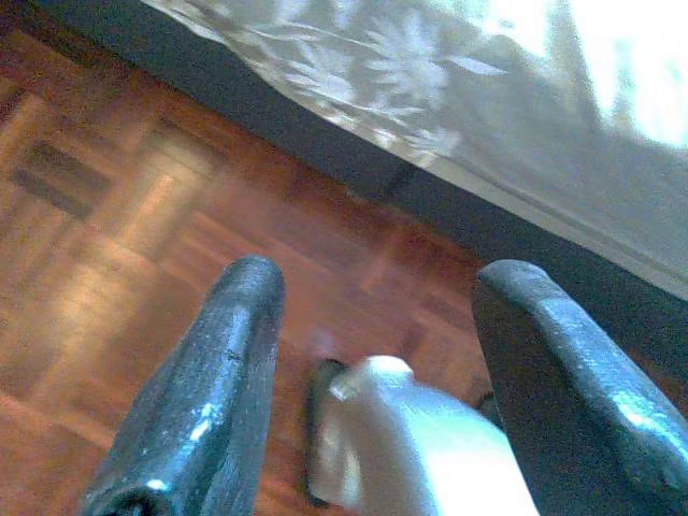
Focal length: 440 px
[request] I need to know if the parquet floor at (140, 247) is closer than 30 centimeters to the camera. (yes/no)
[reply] no
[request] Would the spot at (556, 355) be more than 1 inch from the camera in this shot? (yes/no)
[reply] yes
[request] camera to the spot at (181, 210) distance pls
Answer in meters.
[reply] 0.660 meters
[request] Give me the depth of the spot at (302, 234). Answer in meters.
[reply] 0.698 meters
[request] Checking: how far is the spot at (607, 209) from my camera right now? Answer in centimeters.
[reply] 38.5 centimeters
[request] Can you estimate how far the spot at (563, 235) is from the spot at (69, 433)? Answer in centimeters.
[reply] 68.6 centimeters
